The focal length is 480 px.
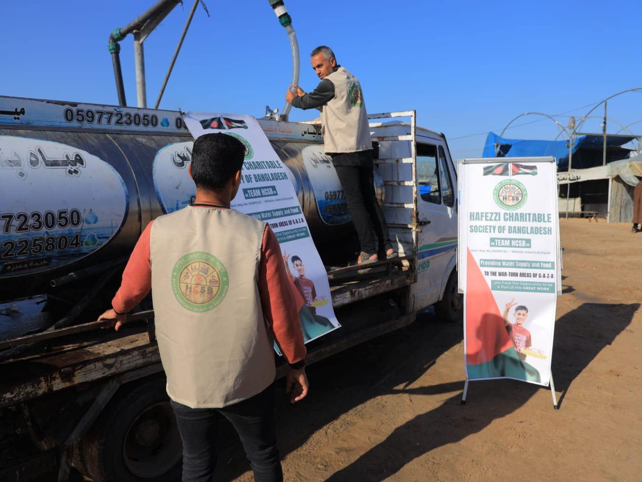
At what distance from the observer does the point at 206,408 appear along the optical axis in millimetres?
1969

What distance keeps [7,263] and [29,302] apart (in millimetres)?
1056

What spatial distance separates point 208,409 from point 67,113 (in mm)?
2552

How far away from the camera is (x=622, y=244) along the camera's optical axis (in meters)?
14.9

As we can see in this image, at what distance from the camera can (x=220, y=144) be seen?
6.38 ft

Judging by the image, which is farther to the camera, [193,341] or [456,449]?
[456,449]

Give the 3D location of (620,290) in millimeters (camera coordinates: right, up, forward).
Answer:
(5605, -934, 8891)

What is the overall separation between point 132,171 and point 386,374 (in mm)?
3321

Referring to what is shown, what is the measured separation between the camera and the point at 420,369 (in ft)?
17.5

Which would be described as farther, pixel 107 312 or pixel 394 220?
pixel 394 220

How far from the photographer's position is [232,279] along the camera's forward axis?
1.87 meters

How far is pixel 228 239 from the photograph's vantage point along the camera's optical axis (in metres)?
1.86

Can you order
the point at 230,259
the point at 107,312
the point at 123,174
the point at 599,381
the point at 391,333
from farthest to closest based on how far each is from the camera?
1. the point at 391,333
2. the point at 599,381
3. the point at 123,174
4. the point at 107,312
5. the point at 230,259

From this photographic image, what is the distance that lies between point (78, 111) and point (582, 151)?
32.0 metres

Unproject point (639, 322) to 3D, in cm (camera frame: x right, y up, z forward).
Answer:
(467, -119, 696)

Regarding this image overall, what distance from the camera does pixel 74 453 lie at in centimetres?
279

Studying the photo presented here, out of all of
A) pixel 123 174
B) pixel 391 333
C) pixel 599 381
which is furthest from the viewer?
pixel 391 333

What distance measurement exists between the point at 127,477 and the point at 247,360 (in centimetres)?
167

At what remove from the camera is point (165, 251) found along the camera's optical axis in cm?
190

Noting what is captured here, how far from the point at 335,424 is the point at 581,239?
15.3 meters

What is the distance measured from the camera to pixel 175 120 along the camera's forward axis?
13.5 ft

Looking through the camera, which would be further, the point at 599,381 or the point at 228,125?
the point at 599,381

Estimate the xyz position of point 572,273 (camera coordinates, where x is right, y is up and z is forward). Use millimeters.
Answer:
(5666, -727, 10695)
